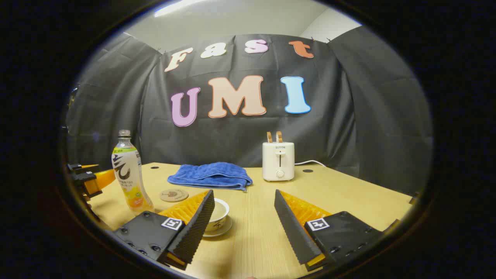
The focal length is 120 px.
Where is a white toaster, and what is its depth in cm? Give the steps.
Location: (278, 161)
Endpoints: (262, 161), (294, 161)
Size in the image = 294 - 262 = 32 px
Real size ≈ 12.9 cm
Depth = focal length · real size / size in the image = 120 · 12.9 / 32 = 48.4 cm
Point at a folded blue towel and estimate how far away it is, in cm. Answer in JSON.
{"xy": [211, 174], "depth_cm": 46.0}
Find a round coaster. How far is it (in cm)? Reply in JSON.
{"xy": [174, 194], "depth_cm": 31.8}
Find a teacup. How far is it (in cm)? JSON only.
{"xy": [220, 213], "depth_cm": 19.7}
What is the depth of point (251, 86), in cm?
79.3
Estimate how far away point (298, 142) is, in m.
0.742
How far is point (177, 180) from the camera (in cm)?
42.9
